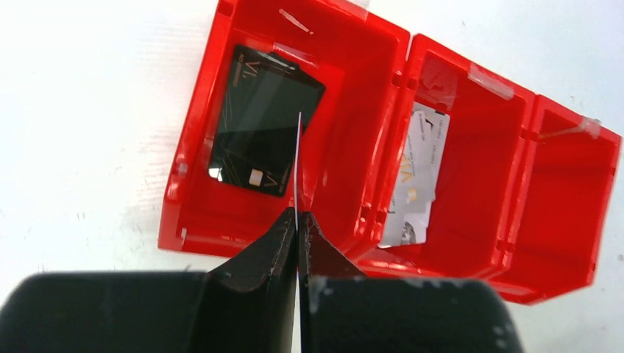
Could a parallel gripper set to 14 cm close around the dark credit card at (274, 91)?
yep
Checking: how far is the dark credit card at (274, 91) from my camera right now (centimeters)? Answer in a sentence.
The distance from the camera to the dark credit card at (274, 91) is 24.5 cm.
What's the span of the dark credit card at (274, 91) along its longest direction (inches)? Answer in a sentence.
Measured along its longest side, the dark credit card at (274, 91) is about 4.1 in.
